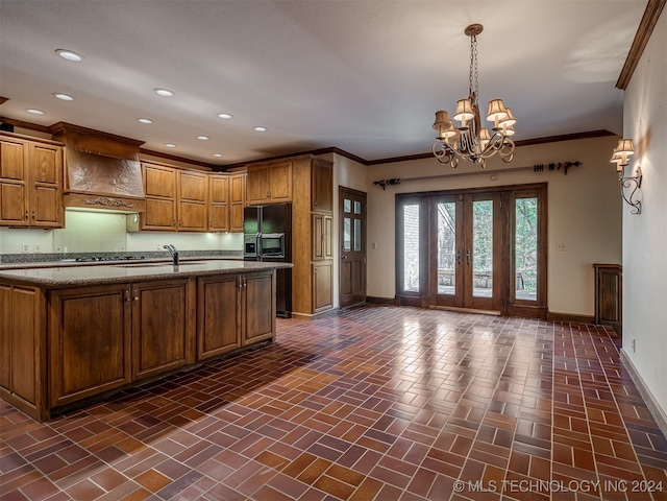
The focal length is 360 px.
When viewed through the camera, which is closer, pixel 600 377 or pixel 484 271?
pixel 600 377

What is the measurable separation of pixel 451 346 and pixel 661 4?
3.25 meters

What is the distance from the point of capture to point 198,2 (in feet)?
7.77

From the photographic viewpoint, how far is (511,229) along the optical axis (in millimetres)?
5723

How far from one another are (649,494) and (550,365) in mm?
1854

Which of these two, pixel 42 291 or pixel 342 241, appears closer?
pixel 42 291

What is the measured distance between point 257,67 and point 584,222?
16.0 feet

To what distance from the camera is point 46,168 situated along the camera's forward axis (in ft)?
15.4

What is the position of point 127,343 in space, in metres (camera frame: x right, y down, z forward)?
(-1.57, 0.71, 2.76)

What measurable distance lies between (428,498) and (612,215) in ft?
16.8

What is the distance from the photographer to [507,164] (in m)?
5.70

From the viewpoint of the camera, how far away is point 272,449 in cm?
204

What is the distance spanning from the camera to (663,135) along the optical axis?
7.70 feet

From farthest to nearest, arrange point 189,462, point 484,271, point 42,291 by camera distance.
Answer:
point 484,271 → point 42,291 → point 189,462

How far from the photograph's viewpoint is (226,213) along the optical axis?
6949 mm

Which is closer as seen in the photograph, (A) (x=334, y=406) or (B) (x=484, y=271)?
(A) (x=334, y=406)

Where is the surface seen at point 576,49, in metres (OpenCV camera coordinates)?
(1.98, -1.63, 2.96)

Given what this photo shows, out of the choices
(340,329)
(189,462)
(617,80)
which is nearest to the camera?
(189,462)

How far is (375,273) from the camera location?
7020 mm

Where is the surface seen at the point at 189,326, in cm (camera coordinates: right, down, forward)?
(-127, 67, 320)

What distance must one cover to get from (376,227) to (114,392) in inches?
203

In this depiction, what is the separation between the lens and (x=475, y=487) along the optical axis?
171 cm

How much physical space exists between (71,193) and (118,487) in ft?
14.6
